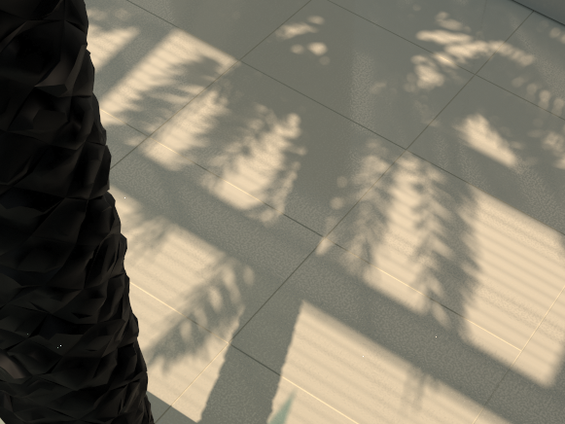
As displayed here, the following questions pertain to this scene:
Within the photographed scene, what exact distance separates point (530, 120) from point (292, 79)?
1394 millimetres

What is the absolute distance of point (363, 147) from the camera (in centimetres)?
487

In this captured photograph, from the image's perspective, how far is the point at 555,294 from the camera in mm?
4258

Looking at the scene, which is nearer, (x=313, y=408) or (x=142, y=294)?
(x=313, y=408)

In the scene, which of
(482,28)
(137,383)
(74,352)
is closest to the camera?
(74,352)

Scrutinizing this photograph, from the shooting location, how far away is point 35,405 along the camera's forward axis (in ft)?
4.39

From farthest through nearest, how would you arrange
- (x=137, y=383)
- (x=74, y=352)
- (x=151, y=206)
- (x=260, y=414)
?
1. (x=151, y=206)
2. (x=260, y=414)
3. (x=137, y=383)
4. (x=74, y=352)

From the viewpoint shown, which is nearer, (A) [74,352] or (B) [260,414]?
(A) [74,352]

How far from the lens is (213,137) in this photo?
483 centimetres

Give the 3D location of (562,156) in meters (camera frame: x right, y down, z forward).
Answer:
(1.58, -0.31, 4.96)

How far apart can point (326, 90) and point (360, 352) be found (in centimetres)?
181

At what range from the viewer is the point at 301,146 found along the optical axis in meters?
4.84

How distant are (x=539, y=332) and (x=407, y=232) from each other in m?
0.85

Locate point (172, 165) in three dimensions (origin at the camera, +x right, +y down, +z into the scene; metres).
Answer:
(-0.57, -0.23, 4.67)

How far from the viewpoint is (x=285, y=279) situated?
4194 millimetres

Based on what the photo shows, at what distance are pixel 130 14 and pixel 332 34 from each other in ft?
3.93

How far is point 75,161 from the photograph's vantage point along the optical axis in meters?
1.06

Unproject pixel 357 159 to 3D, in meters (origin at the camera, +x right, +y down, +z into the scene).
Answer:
(0.41, -0.27, 4.80)

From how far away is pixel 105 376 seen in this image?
52.2 inches

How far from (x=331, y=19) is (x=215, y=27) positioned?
0.71m

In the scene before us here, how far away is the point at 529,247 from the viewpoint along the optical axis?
446cm

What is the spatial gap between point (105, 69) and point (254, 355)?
6.82 feet
